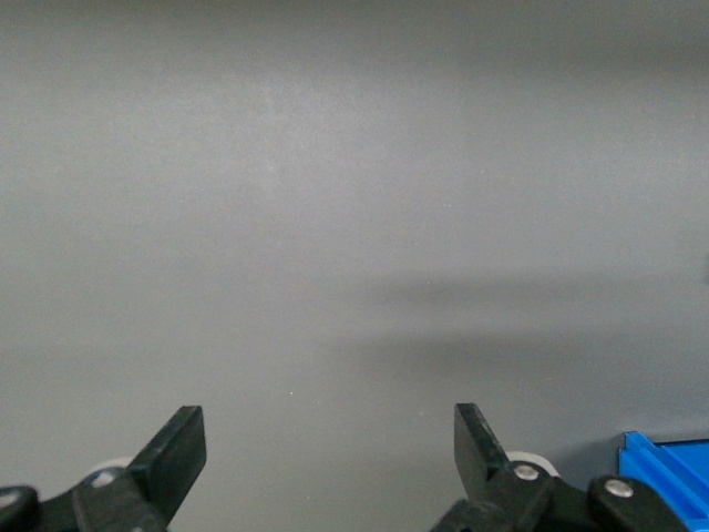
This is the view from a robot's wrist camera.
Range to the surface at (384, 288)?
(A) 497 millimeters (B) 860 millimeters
(A)
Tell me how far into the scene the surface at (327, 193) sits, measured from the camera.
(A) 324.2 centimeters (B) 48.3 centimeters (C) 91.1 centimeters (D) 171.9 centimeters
(B)
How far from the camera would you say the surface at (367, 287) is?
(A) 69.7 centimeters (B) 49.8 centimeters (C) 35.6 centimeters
(B)
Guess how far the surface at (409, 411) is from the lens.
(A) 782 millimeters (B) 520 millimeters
(B)
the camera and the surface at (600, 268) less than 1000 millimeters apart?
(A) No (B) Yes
(B)
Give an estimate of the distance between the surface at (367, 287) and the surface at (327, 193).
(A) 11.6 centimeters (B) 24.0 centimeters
(A)
